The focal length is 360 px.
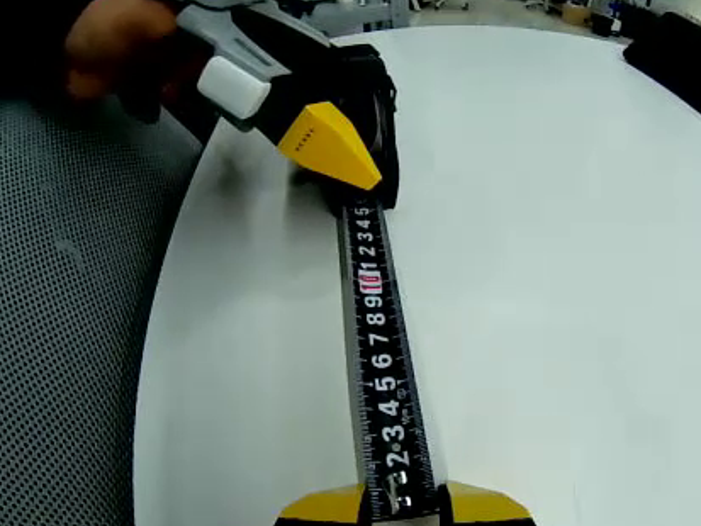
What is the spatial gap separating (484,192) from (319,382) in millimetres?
144

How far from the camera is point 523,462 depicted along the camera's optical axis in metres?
0.109

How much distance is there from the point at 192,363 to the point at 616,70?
22.57 inches

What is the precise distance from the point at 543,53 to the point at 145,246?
0.502 m

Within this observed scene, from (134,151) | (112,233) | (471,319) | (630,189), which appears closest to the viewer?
(471,319)

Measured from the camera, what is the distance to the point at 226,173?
267 mm

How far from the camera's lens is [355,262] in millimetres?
168

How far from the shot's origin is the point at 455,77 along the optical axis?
0.322m

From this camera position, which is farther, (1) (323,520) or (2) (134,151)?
(2) (134,151)

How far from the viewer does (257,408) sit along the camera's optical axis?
145mm

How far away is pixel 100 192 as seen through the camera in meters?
0.217

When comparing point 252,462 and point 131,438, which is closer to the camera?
point 252,462

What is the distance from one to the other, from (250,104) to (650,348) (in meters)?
0.219

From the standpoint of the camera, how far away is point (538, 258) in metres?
0.167

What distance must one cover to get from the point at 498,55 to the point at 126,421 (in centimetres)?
50.7

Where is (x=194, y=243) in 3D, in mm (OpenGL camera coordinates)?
(-102, 15, -221)

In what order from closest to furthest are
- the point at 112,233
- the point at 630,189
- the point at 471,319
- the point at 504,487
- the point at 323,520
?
the point at 323,520, the point at 504,487, the point at 471,319, the point at 630,189, the point at 112,233

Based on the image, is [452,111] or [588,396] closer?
[588,396]

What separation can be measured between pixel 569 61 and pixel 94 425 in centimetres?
58.8

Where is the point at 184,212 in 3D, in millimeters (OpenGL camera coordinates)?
(-123, 40, -247)

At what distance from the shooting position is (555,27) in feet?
8.652

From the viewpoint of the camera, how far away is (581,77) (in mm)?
319

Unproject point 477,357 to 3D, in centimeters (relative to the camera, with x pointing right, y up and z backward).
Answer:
(5.4, -3.9, -14.1)
